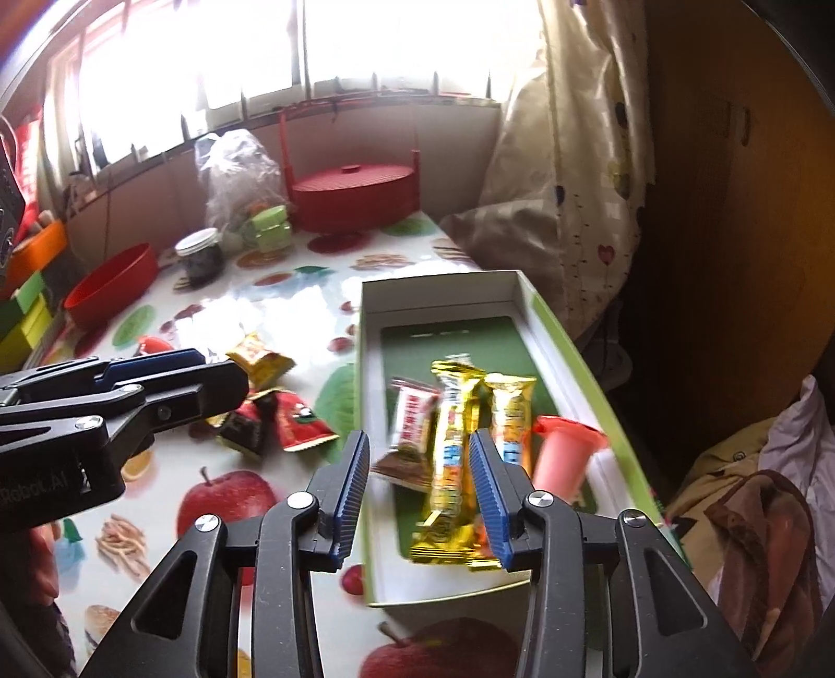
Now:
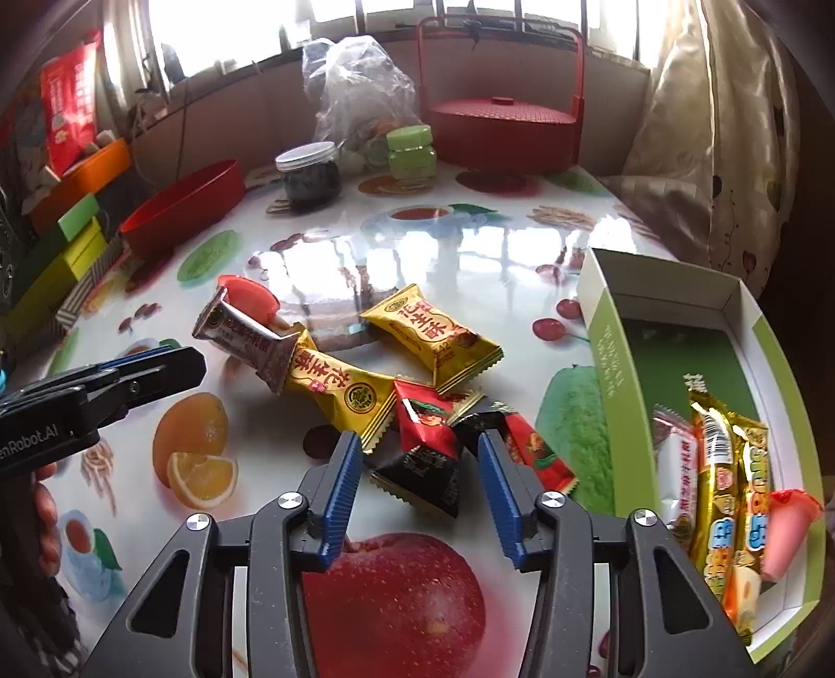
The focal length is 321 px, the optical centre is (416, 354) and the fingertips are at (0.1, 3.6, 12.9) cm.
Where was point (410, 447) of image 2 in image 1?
[232, 416]
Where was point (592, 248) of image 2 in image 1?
[362, 282]
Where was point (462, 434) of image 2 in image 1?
[260, 407]
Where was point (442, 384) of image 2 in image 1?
[257, 385]
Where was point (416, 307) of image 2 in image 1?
[249, 343]
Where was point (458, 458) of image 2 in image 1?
[259, 421]
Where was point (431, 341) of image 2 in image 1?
[251, 360]
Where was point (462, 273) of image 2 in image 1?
[290, 318]
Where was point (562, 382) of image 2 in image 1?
[338, 374]
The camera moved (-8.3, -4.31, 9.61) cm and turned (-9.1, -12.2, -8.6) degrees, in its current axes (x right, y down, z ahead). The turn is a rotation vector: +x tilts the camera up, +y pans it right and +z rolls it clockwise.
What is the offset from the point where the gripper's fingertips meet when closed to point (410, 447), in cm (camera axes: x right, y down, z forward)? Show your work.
Match in image 1: (232, 416)
Lens distortion: large, but it has little effect on this depth
Corrected for the turn = (232, 416) rotated by (9.1, 12.2, 8.6) degrees = (313, 341)
Parallax in y = 341 - 447 = -106 px
Pixels from centre = 341 - 354 = -13 px
Depth = (focal length * move down - pixels from centre * move ahead) / parallax = (321 * (-4.31) - (-13) * 9.61) / (-106) = (-1383.51 - (-124.93)) / (-106) = -1258.58 / (-106) = 11.9 cm
Right of the camera = (x - centre x) * depth / focal length = (410 - 416) * 11.9 / 321 = -0.2 cm
Down from the camera = (y - centre y) * depth / focal length = (447 - 354) * 11.9 / 321 = 3.4 cm
Offset = (right, down, depth) - fingertips = (-0.2, 3.4, 11.9) - (0.1, 3.6, 12.9) = (-0.3, -0.2, -1.0) cm
Between the fingers? yes
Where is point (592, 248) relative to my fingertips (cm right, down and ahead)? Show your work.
Match in image 1: (362, 282)
Lens distortion: too large to triangulate
Depth by eye: about 16.5 cm
Right of the camera: about 10.6 cm
Down from the camera: about -6.4 cm
Offset = (right, down, depth) - fingertips = (10.6, -6.4, 16.5) - (0.1, 3.6, 12.9) = (10.5, -10.0, 3.6) cm
Between the fingers? no
